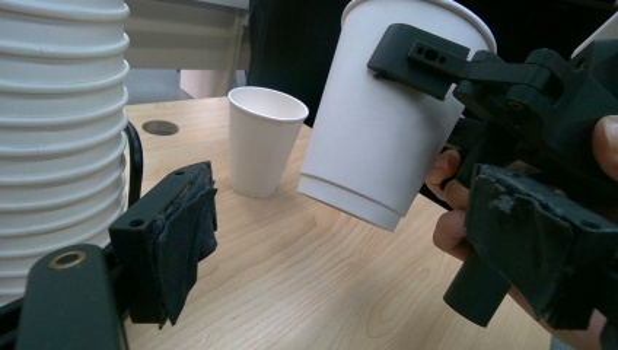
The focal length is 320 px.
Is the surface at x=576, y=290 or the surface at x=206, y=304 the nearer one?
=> The surface at x=576, y=290.
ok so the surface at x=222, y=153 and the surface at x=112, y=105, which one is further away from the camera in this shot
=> The surface at x=222, y=153.
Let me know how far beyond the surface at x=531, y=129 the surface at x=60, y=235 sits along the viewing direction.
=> 1.6 in.
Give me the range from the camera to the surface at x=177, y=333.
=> 8.7 in.
